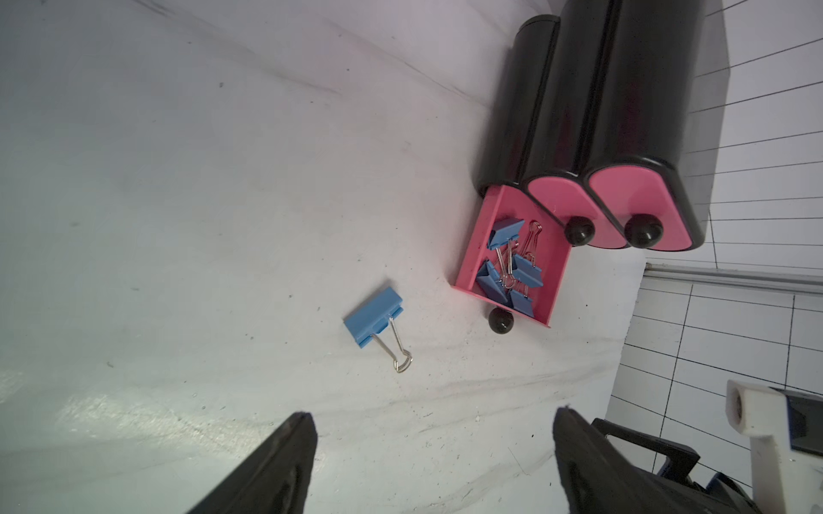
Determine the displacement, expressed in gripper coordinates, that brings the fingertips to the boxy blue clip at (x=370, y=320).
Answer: Left 1.8 in; down 2.9 in; forward 5.5 in
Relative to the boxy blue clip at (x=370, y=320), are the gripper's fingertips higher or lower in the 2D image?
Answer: Lower
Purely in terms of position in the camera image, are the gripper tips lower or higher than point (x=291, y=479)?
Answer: Higher
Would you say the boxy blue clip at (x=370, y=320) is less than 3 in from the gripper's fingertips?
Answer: No
